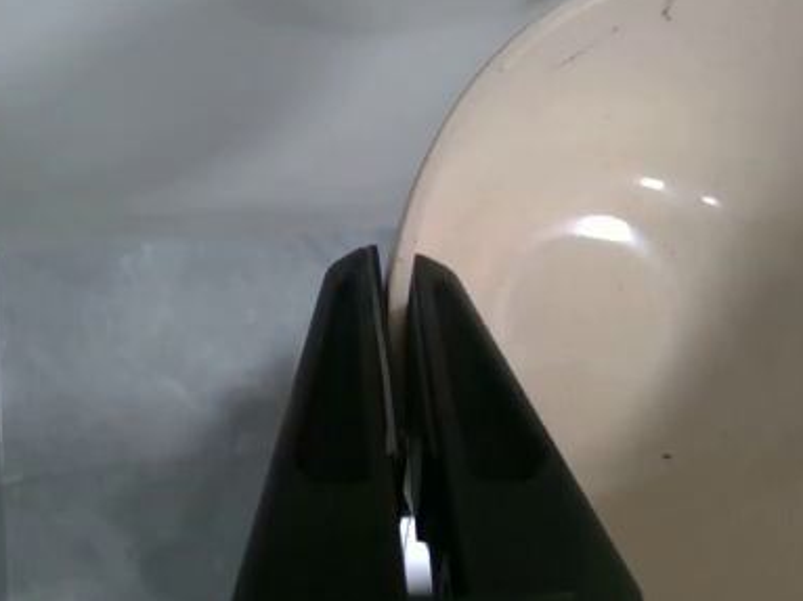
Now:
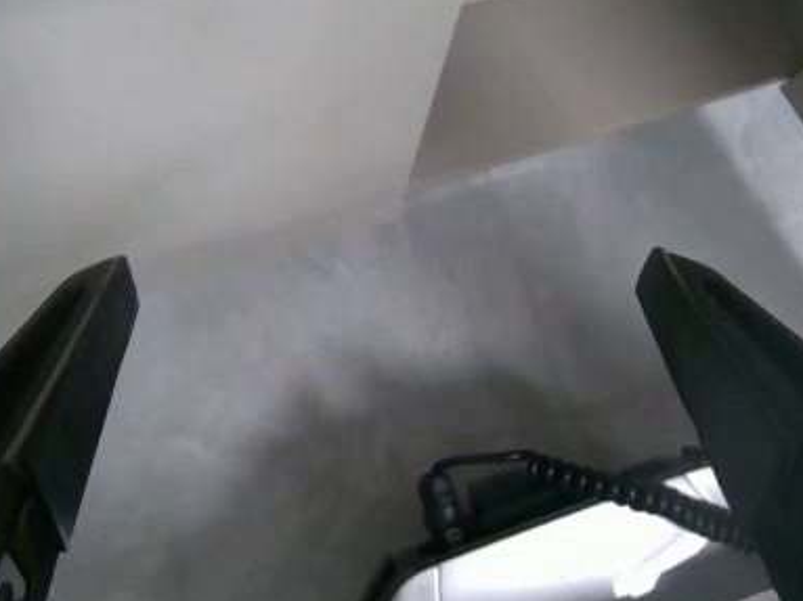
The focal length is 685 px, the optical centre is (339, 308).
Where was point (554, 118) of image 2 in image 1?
hidden
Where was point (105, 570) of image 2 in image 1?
[69, 484]
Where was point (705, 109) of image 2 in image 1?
hidden
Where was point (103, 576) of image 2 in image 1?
[66, 489]
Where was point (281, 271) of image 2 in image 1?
[288, 249]
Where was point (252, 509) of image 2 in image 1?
[217, 454]
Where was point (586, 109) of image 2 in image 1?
hidden
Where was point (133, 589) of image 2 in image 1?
[91, 506]
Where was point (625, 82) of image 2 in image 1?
hidden
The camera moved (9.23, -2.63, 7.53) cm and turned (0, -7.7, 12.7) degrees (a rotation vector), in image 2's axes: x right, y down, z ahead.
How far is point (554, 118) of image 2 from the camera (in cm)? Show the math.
In image 1: hidden, so can't triangulate
Depth by eye: about 63.3 cm
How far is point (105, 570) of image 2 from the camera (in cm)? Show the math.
In image 1: (69, 484)
Lens distortion: small
Corrected for the turn = (69, 484) rotated by (0, 7.7, -12.7) degrees = (213, 520)
Disparity in x = 213 - 105 = 108 px
Pixels from centre = 213 - 339 = -126 px
Depth = (focal length * move right - pixels from centre * move ahead) / disparity = (685 * 9.23 - (-126) * 7.53) / 108 = (6322.55 - (-948.78)) / 108 = 7271.33 / 108 = 67.3 cm
